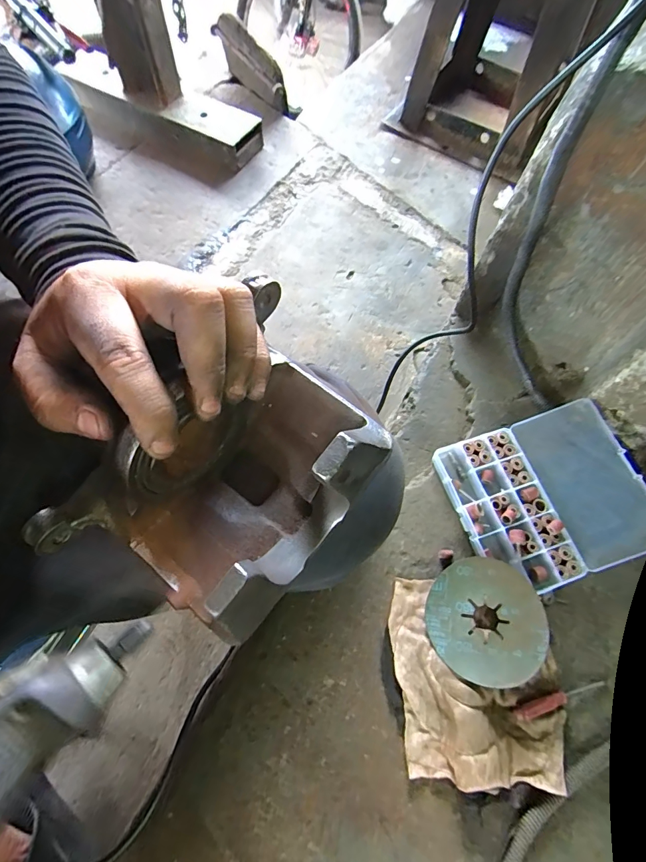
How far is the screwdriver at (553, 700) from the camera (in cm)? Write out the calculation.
Edges: (515, 716), (605, 684)
True size across the view ≈ 8.8 cm
Size in the image = √((605 − 515)² + (716 − 684)²) = 96 px
Focal length ≈ 400 px
Depth = focal length × true size ÷ size in the image = 400 × 8.8 ÷ 96 = 36.7 cm
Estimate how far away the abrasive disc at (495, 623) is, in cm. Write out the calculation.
Edges: (488, 557), (489, 689)
True size across the view ≈ 12.5 cm
Size in the image = √((489 − 488)² + (689 − 557)²) = 132 px
Depth = focal length × true size ÷ size in the image = 400 × 12.5 ÷ 132 = 37.9 cm
